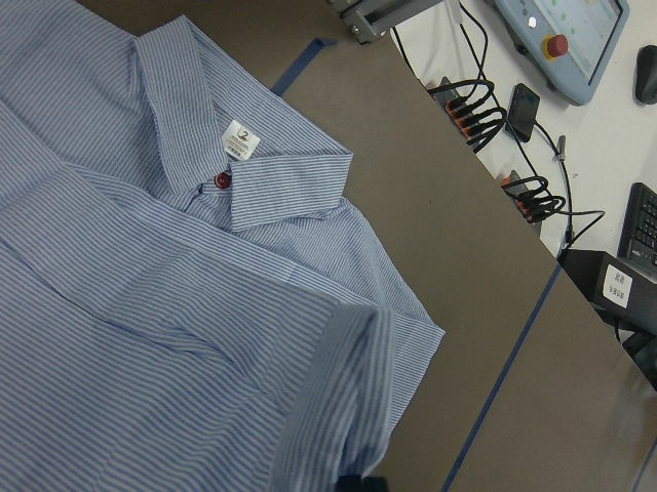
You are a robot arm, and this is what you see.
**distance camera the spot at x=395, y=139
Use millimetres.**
446 mm, roughly.

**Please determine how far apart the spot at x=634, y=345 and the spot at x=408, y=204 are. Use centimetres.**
Straight line: 58.8 cm.

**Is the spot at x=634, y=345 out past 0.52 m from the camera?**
Yes.

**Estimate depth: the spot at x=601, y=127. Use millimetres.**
I'd say 805 mm.

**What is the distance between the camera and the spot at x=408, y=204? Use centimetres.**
I'd estimate 45.9 cm.

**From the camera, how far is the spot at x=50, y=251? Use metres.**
Maybe 0.293 m.

